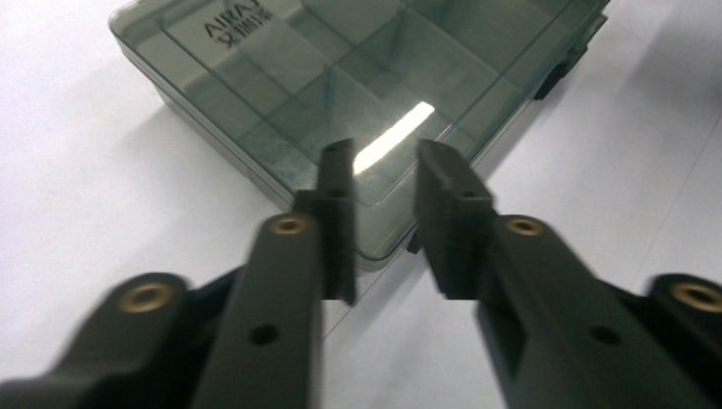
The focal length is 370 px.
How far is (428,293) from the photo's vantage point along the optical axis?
0.523 ft

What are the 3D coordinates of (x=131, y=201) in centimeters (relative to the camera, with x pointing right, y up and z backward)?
(-9.8, 0.1, -15.7)

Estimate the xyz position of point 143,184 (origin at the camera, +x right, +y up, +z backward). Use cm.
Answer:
(-9.5, 0.9, -16.1)

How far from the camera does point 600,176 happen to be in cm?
19.6

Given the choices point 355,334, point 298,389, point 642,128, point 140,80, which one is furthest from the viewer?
point 642,128

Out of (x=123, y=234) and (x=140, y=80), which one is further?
(x=140, y=80)

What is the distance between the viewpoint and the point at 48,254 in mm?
145

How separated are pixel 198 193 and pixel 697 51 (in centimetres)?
32.0

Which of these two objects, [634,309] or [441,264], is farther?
[441,264]

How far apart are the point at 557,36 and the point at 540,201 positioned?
0.262ft

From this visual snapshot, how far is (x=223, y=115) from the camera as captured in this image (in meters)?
0.14

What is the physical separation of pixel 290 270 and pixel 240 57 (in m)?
0.11

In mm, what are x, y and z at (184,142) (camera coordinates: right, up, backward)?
(-82, 29, -171)

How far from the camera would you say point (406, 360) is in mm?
148

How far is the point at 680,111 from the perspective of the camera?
0.22 metres

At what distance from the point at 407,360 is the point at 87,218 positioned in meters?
0.14

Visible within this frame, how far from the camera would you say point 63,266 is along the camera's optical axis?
14.4cm

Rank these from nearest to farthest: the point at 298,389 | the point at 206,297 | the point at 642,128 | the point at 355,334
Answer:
the point at 298,389 → the point at 206,297 → the point at 355,334 → the point at 642,128

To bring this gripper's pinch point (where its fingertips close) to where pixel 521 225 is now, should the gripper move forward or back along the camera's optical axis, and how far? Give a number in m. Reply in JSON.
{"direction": "back", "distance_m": 0.027}

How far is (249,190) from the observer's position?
0.17 m

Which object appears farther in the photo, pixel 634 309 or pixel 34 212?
pixel 34 212

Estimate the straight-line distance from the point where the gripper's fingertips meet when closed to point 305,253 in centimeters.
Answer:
4.1

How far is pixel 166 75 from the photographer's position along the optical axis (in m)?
0.14

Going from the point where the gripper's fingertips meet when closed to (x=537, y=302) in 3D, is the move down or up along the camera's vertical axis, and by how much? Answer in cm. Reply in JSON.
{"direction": "down", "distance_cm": 2.0}

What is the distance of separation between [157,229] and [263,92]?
72 millimetres

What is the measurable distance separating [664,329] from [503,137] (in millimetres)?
150

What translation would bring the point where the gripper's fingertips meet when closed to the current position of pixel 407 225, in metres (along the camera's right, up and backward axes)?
(0.012, -0.012, -0.024)
